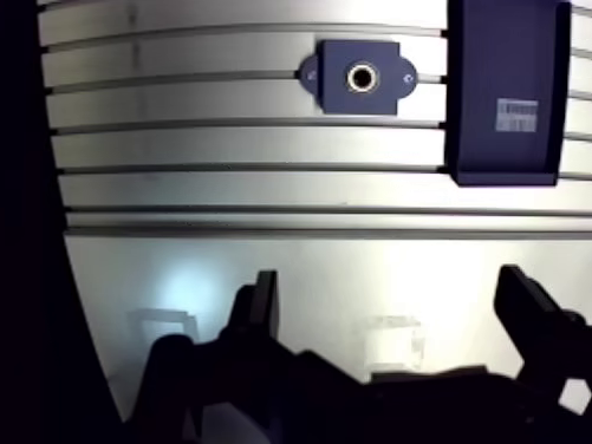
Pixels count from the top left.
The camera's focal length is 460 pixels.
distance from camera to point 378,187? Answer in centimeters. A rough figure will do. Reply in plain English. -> About 49 cm from the camera.
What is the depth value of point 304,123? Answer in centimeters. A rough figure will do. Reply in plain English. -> Point 304,123 sits about 47 cm away.
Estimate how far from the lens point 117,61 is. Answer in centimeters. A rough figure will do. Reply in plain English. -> That's 44 cm.
